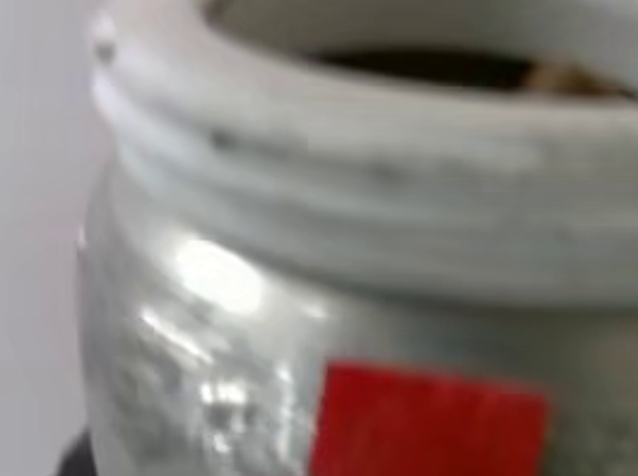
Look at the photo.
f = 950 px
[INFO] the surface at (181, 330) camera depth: 0.05 m.
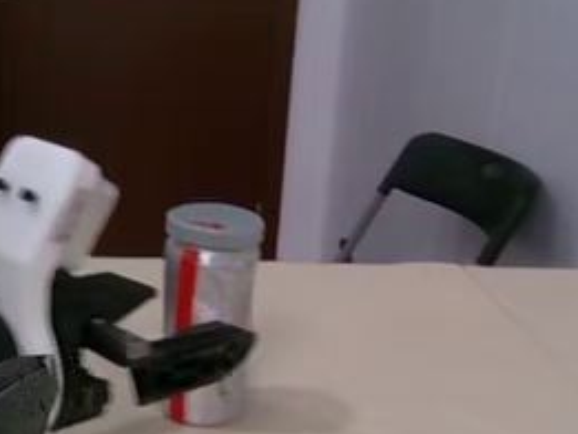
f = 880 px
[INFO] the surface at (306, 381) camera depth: 0.51 m.
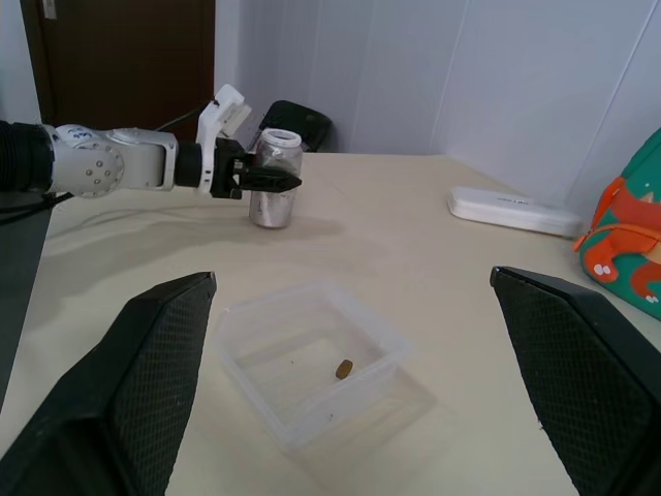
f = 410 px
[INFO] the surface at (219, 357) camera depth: 0.30 m.
